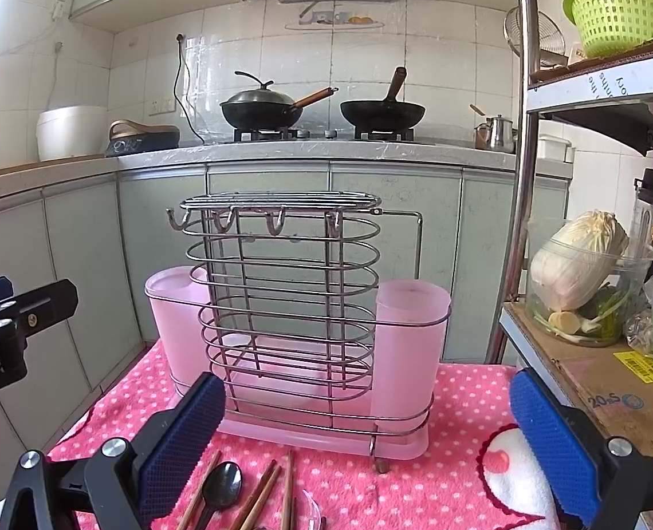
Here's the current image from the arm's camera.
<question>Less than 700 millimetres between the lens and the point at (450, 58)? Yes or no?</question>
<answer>No</answer>
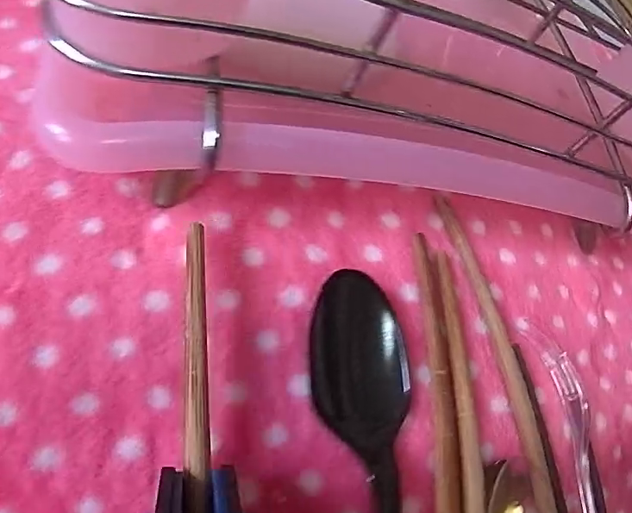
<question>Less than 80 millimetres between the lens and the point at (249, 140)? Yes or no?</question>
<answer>No</answer>
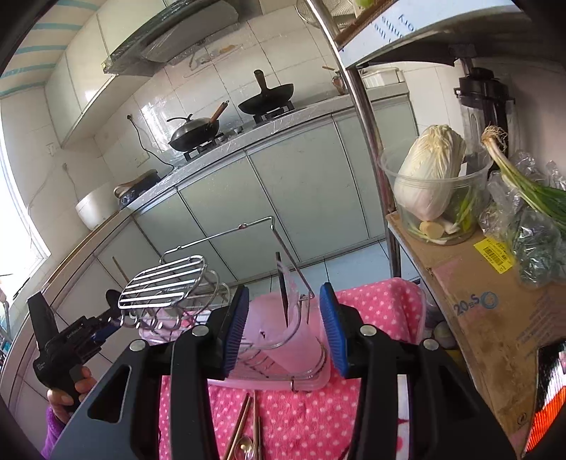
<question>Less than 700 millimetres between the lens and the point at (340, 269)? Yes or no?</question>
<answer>No</answer>
